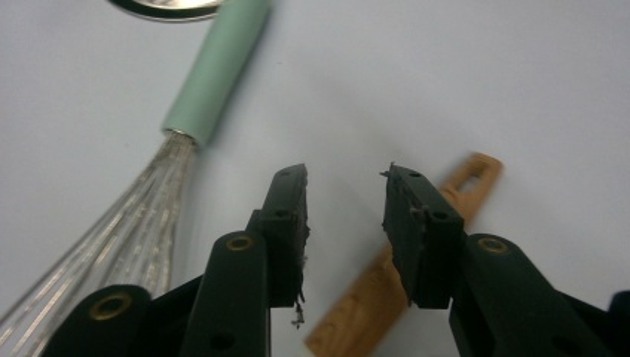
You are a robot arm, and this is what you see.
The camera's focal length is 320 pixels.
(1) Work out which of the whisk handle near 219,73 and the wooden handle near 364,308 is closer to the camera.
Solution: the wooden handle
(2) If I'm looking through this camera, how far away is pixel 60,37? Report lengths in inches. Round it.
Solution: 8 inches
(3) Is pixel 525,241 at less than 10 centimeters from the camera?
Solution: nope
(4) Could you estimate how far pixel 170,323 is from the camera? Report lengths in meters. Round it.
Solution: 0.06 meters
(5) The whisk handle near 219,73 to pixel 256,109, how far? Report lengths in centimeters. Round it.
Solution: 3 centimeters
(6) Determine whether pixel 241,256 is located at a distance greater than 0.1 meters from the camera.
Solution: nope
